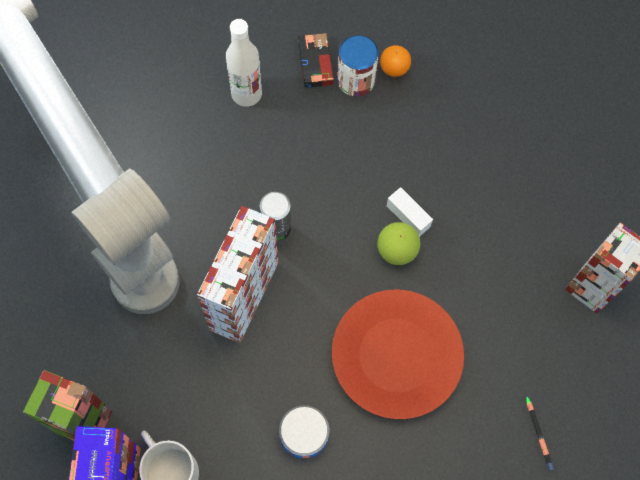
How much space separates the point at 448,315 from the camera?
167.1 centimetres

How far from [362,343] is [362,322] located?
37mm

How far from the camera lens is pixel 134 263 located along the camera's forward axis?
1.464 meters

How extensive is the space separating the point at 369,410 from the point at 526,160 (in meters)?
0.577

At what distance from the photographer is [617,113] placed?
1.843 metres

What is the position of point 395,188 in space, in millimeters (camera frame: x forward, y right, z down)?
(1780, 143, -97)

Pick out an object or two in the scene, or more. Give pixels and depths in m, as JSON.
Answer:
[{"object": "can", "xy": [304, 431], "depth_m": 1.582}, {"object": "box", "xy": [315, 60], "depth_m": 1.850}]

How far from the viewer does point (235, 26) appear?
163.1cm

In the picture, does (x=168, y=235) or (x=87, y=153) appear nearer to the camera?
(x=87, y=153)

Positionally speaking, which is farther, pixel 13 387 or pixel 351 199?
pixel 351 199

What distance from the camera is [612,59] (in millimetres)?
1886

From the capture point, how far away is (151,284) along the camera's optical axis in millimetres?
1628

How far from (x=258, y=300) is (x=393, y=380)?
277mm

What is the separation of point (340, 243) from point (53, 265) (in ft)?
1.727

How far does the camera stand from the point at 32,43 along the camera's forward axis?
4.722 ft

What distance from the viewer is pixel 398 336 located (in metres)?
1.674

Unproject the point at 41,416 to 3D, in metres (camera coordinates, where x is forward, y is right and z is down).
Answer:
(1.413, -0.419, 0.265)
